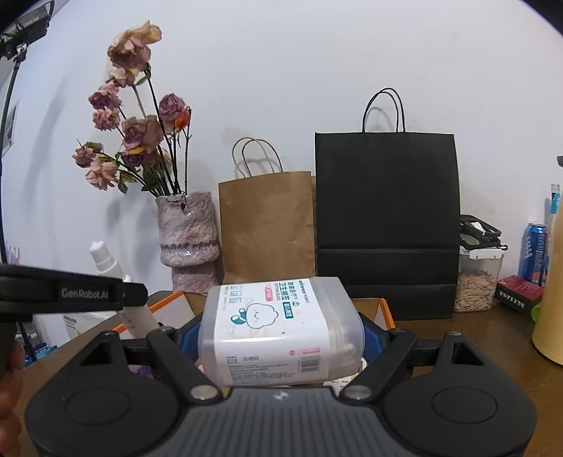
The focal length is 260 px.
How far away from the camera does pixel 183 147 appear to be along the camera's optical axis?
57.4cm

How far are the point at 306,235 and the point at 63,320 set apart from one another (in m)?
1.250

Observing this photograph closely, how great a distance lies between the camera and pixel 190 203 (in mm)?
483

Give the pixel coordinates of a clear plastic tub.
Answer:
[278,338]

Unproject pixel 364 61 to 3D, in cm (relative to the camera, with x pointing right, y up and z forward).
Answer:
(17.7, 42.0, 43.4)

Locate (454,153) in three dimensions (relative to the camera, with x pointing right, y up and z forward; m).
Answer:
(0.289, 0.169, 0.344)

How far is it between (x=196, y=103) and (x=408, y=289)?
0.626 metres

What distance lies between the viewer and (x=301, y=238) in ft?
1.591

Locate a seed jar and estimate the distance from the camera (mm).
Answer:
(477,281), 382 mm

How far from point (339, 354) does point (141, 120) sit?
0.471 m

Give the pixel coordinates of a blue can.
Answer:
[535, 250]

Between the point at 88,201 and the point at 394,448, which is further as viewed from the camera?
the point at 88,201

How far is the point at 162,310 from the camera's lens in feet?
1.194

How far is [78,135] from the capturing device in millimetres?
665

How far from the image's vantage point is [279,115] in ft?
1.671

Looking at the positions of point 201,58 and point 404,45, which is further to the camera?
point 201,58

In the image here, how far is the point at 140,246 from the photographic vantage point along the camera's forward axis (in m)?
0.677

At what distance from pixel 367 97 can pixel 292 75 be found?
173 mm

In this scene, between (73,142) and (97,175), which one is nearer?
(97,175)

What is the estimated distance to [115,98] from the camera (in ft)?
1.141
